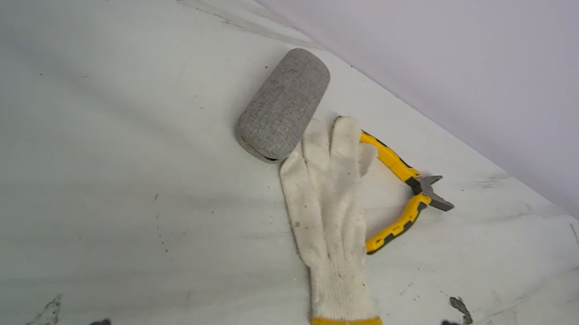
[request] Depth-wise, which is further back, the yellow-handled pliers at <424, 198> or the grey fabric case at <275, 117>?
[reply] the yellow-handled pliers
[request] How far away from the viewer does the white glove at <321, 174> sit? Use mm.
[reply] about 331 mm
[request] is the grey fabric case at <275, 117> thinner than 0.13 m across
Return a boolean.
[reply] true
